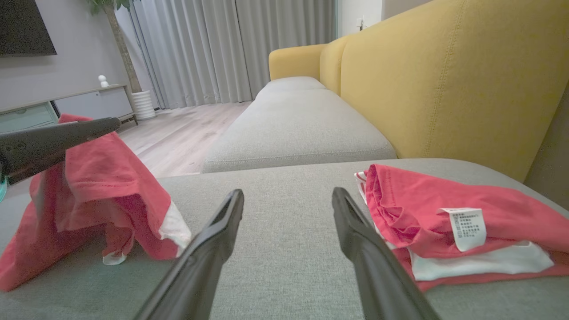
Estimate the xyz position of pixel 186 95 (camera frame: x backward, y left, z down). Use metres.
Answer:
(-3.637, 1.634, -1.375)

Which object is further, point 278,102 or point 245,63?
point 245,63

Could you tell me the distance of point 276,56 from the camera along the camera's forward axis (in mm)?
2554

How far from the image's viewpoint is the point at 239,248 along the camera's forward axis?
234mm

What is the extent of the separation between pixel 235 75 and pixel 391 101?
3312mm

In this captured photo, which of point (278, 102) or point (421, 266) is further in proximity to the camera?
point (278, 102)

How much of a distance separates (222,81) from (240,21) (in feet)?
2.90

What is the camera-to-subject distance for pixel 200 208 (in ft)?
1.01

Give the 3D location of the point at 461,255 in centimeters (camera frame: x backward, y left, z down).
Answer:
(-17.7, -14.7, 6.6)

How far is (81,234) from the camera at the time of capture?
0.843 ft

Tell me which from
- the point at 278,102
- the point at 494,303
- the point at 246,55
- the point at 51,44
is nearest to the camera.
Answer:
the point at 494,303

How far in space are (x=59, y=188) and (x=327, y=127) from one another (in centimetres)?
59.5

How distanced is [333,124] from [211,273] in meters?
0.66

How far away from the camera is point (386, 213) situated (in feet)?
0.74

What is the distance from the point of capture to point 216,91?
3.59 metres

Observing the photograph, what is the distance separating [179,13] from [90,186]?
401.3 cm

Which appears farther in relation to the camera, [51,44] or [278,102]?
[51,44]

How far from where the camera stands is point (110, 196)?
16.9 cm

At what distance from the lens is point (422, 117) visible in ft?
1.69

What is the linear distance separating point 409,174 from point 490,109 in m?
0.38

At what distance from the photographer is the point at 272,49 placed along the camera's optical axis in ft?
10.75

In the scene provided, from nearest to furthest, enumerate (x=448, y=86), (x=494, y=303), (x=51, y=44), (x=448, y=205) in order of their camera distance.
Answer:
(x=494, y=303) → (x=448, y=205) → (x=448, y=86) → (x=51, y=44)

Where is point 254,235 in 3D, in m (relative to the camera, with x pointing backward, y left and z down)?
(-0.249, 0.034, 0.066)
